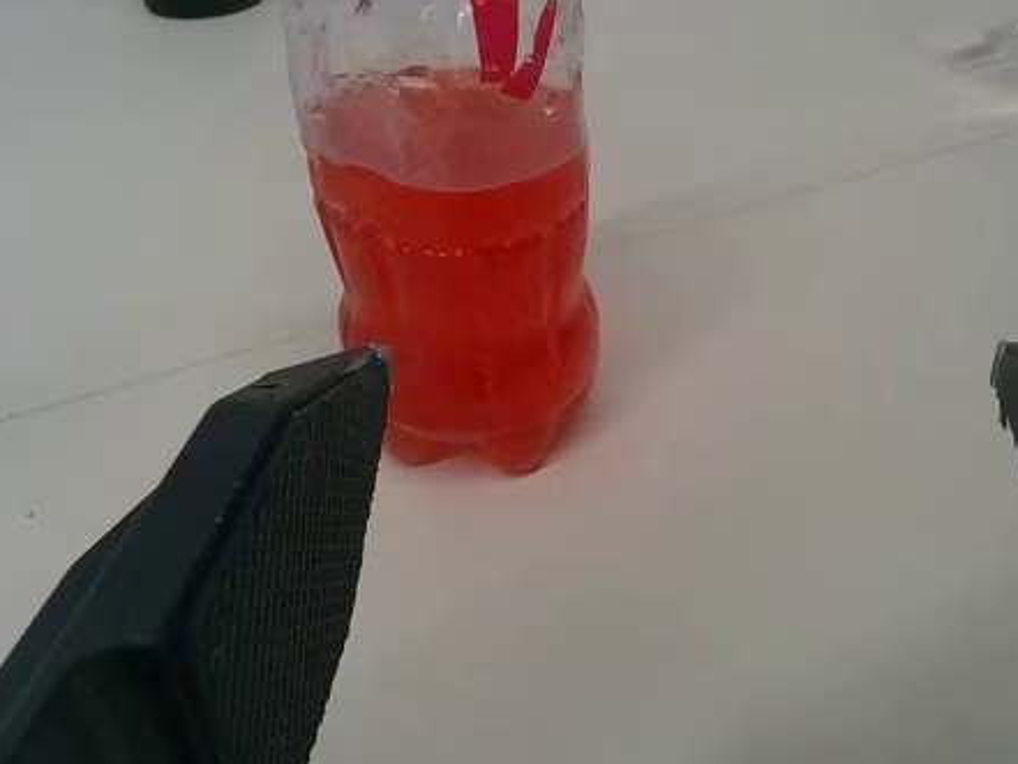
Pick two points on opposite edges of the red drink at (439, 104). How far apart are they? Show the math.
Real size ≈ 5.5 cm
Endpoints: (297, 112), (583, 97)
Size in the image = sqrt((583 - 297)^2 + (112 - 97)^2) = 286 px
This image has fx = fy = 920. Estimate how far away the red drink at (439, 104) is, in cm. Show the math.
Depth = focal length * real size / size in the image = 920 * 5.5 / 286 = 17.7 cm
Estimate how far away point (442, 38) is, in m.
0.154
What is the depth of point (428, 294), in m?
0.181
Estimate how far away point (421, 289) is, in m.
0.180
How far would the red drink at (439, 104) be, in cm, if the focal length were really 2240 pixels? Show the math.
Depth = focal length * real size / size in the image = 2240 * 5.5 / 286 = 43.1 cm
